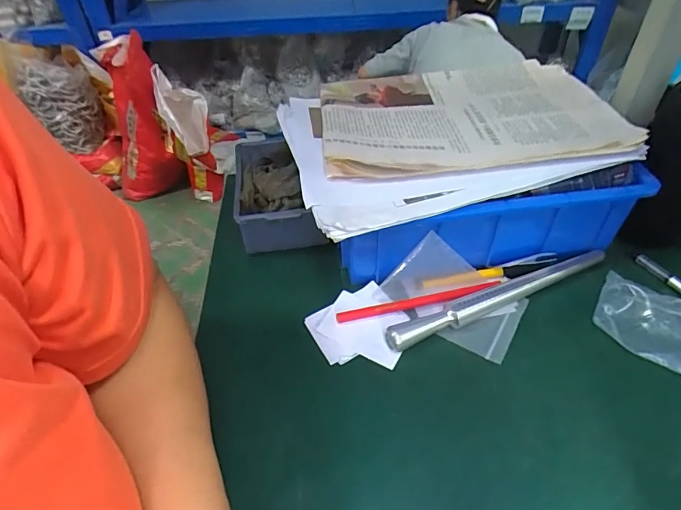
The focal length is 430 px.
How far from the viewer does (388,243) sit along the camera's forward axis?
386mm

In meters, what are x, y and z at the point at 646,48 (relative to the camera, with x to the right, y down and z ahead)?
(0.275, -0.186, 0.387)

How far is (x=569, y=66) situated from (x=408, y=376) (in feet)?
5.654

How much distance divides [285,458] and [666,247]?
421 mm

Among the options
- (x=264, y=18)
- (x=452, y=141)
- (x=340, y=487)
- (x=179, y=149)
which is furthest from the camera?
(x=264, y=18)

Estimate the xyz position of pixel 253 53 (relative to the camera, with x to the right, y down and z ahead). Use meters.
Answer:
(-0.498, -1.148, 2.456)

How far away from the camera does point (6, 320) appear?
14.9 centimetres

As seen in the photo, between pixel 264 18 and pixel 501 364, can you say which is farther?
pixel 264 18

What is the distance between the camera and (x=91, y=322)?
0.195 m

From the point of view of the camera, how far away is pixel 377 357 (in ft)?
1.183

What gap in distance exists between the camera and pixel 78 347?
0.199 metres

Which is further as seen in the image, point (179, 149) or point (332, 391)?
point (179, 149)

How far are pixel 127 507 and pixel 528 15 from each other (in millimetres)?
1636

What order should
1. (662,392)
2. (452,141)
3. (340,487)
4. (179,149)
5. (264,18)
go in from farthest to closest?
(264,18), (179,149), (452,141), (662,392), (340,487)

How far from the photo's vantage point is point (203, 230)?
176.2cm

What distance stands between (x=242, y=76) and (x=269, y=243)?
92.12 inches

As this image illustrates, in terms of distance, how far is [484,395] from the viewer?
1.103 ft

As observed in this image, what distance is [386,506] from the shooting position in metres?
0.278

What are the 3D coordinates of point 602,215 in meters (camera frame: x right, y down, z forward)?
(0.240, -0.036, 0.395)

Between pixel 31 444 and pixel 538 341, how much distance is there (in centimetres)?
35.2

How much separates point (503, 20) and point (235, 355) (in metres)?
1.478

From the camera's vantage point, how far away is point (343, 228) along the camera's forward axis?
34.0cm

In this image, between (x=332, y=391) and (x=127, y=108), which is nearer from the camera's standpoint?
(x=332, y=391)
